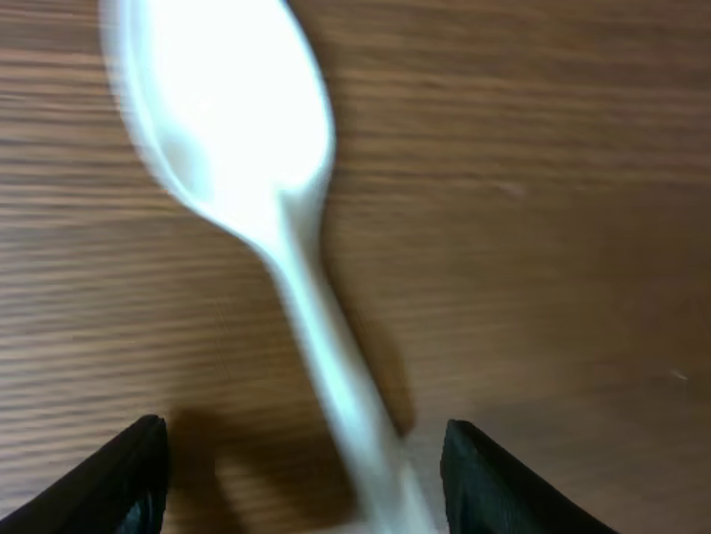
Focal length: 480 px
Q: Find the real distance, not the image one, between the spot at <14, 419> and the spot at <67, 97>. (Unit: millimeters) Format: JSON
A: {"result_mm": 66}
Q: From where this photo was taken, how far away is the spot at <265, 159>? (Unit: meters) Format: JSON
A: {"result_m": 0.099}
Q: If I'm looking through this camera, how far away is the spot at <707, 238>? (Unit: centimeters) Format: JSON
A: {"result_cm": 13.7}
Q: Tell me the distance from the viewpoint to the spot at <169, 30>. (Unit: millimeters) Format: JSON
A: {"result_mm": 95}
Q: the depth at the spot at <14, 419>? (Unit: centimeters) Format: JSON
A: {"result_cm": 8.8}
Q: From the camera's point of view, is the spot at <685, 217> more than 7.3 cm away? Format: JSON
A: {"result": true}
